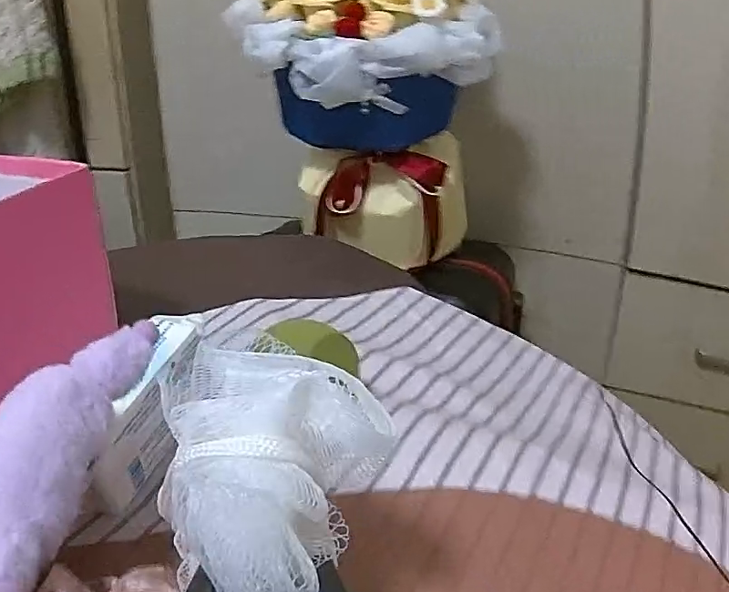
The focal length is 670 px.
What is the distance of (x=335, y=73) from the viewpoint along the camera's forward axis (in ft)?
2.037

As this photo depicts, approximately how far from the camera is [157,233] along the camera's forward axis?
4.283ft

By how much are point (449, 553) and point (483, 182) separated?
2.419ft

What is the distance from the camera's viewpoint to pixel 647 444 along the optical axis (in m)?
0.328

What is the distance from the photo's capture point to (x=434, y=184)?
2.391 ft

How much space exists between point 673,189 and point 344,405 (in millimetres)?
814

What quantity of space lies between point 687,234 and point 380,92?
18.52 inches

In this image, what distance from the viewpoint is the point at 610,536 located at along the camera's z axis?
24.8 centimetres

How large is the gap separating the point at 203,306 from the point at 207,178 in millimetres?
685

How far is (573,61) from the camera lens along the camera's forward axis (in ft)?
2.651

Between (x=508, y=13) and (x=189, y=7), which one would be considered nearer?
(x=508, y=13)

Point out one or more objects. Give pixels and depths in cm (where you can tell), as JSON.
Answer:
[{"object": "small white carton", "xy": [155, 416]}, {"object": "white mesh bath pouf", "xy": [262, 472]}, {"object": "blue flower bouquet", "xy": [367, 79], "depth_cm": 63.6}, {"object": "plush", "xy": [35, 472]}, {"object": "striped sheet", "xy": [573, 433], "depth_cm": 32.9}]

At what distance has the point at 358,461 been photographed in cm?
14.7

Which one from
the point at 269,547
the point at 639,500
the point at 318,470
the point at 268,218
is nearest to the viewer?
the point at 269,547

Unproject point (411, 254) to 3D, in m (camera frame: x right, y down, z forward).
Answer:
(0.054, -0.048, 0.772)

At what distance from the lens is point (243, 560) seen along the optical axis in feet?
0.378

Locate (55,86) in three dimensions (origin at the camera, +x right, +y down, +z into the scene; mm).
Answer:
(-570, -428, 1170)

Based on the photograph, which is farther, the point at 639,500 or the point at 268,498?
the point at 639,500
